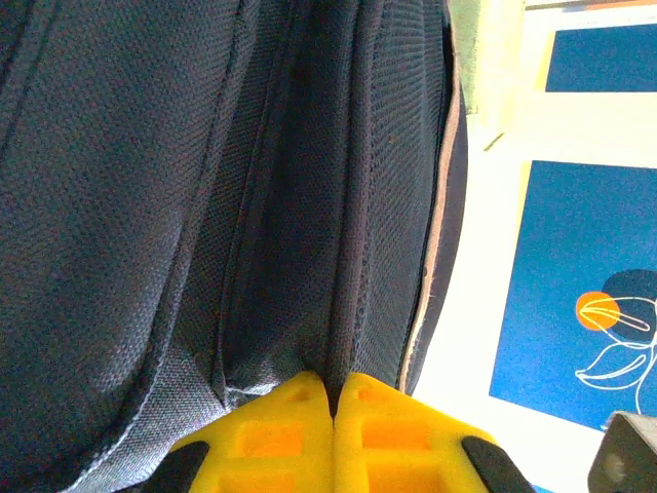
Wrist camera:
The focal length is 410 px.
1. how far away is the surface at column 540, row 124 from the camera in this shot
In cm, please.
About 66.3 cm.
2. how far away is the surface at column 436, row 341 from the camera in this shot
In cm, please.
About 75.2 cm.
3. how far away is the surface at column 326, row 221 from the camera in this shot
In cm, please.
About 8.7 cm.
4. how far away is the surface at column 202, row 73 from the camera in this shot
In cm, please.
About 7.7 cm.
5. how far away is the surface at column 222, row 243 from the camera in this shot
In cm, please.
About 9.7 cm.
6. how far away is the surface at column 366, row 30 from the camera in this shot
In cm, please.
About 8.4 cm.
